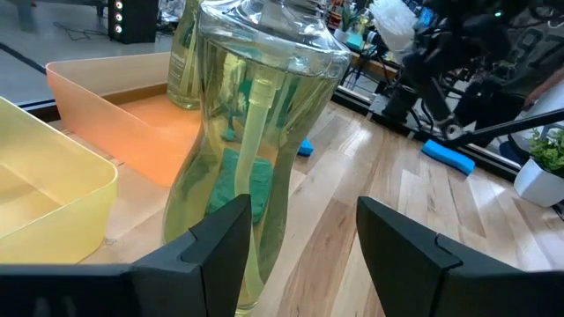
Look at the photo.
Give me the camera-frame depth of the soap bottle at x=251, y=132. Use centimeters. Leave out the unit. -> 11.4
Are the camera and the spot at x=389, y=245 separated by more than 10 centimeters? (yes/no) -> no
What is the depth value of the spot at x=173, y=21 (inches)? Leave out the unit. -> 140.5
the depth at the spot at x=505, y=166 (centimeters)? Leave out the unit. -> 71.1
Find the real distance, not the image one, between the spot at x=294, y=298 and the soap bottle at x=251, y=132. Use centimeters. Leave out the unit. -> 17.9
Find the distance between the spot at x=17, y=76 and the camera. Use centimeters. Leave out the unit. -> 197.9
